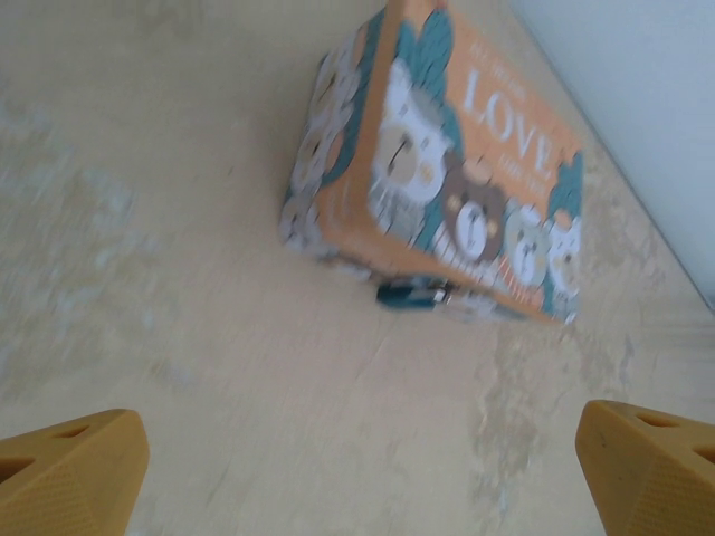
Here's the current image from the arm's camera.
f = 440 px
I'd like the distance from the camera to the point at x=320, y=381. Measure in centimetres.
Approximately 23.0 cm
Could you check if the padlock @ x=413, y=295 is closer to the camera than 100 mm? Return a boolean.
False
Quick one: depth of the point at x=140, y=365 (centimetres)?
Approximately 17.7 cm
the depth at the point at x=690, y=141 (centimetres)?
Approximately 55.7 cm
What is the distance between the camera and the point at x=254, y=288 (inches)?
Approximately 8.4 in
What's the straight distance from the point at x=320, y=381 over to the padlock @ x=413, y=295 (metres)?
Approximately 0.069 m
